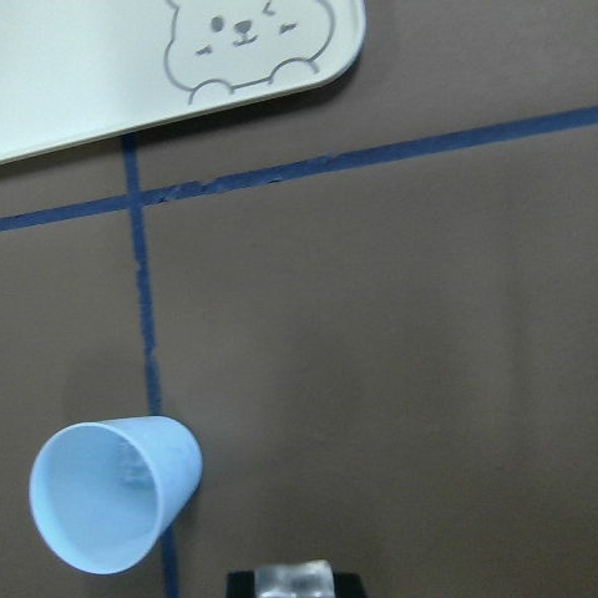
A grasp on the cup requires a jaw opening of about 7.7 centimetres.
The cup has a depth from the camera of 35.6 centimetres.
